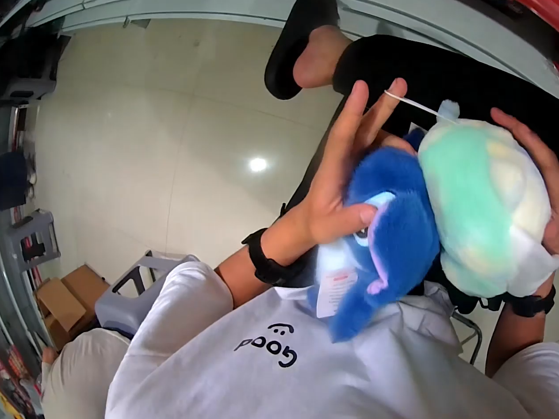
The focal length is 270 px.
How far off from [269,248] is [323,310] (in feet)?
0.303

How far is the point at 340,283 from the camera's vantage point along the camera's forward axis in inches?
9.56

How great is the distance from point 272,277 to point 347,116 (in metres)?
0.210

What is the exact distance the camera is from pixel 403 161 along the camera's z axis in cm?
19.7

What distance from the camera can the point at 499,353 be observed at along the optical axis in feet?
0.856

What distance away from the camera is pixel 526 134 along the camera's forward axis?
141 mm

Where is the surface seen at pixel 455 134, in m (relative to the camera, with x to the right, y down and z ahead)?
(0.128, -0.058, 0.166)

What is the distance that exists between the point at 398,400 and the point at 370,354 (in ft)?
0.223

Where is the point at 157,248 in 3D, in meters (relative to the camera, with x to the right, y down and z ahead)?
(-0.634, 0.185, 1.290)

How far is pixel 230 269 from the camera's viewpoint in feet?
1.159

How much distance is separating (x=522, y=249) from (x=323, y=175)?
6.55 inches

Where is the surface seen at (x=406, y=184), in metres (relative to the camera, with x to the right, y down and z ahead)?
(0.094, -0.020, 0.188)

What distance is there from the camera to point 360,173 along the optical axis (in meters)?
0.213

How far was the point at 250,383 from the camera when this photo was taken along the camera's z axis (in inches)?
7.40

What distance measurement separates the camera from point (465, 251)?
16.2 cm

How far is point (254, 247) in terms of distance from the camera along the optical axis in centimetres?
31.8

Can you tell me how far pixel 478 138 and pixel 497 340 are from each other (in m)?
0.329
